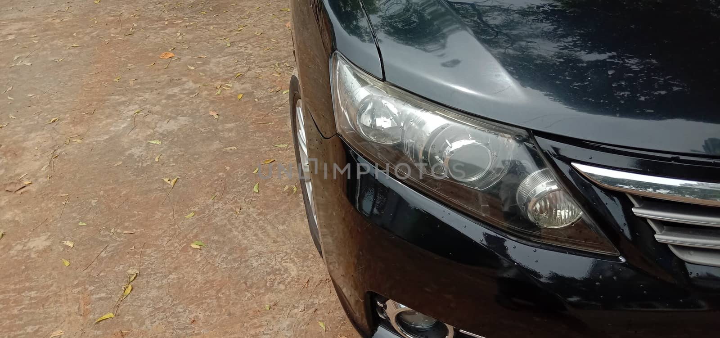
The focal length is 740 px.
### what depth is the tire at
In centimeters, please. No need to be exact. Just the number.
200

